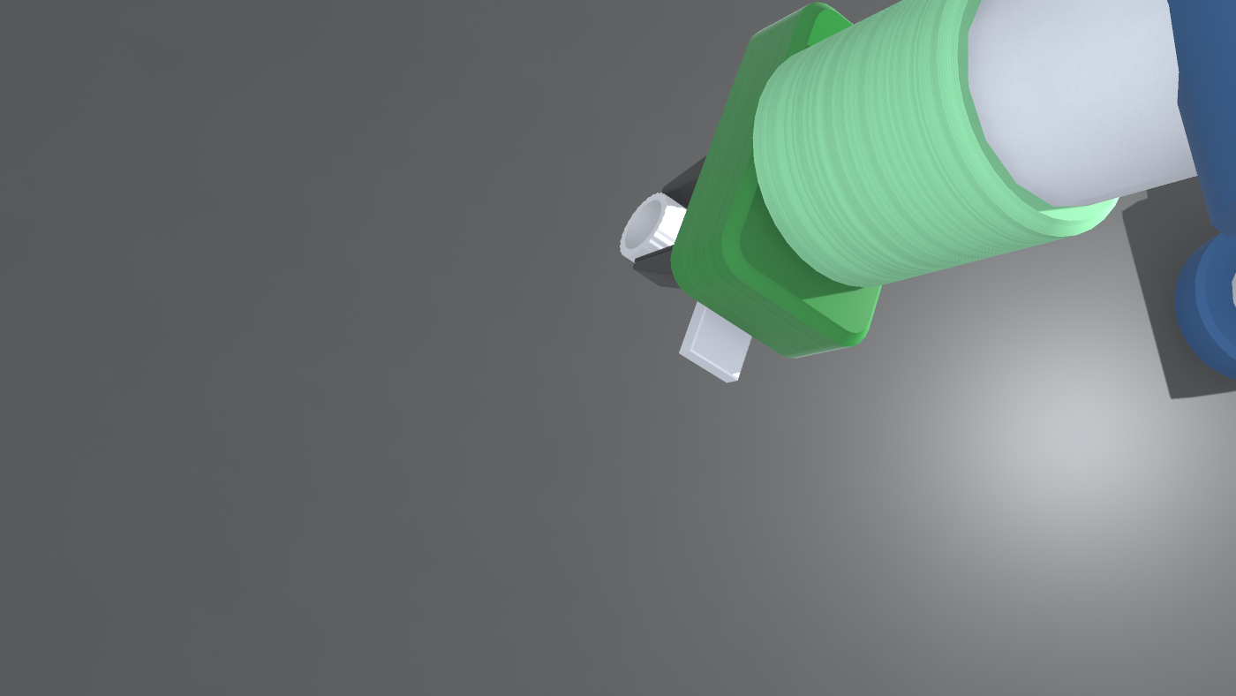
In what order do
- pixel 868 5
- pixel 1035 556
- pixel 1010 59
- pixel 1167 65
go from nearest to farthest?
pixel 1167 65 → pixel 1010 59 → pixel 1035 556 → pixel 868 5

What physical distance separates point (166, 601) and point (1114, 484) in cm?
54.4

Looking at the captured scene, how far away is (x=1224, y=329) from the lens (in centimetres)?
74.6

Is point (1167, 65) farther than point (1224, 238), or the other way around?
point (1224, 238)

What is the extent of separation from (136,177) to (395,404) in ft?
0.689

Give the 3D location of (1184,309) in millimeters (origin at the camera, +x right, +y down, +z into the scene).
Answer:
(332, -23, 769)

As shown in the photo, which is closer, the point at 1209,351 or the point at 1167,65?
the point at 1167,65

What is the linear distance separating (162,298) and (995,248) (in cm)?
58.3

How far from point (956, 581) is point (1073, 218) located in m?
0.489

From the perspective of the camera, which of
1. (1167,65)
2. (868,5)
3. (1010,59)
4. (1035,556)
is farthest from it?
(868,5)

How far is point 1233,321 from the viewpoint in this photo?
74.7 centimetres

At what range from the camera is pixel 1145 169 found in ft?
0.878

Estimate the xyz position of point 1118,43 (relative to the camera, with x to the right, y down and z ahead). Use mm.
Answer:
(96, -58, 251)

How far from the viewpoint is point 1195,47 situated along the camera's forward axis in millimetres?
233

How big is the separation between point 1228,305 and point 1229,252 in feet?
0.104

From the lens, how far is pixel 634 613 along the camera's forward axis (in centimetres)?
73.7

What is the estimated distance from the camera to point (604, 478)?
0.753 meters

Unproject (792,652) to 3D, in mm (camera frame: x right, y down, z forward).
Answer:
(98, 170, 735)

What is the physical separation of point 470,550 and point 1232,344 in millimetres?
448

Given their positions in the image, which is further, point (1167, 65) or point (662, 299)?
point (662, 299)

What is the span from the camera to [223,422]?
75.4cm

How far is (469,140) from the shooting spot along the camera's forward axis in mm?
795

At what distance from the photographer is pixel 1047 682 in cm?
73.6
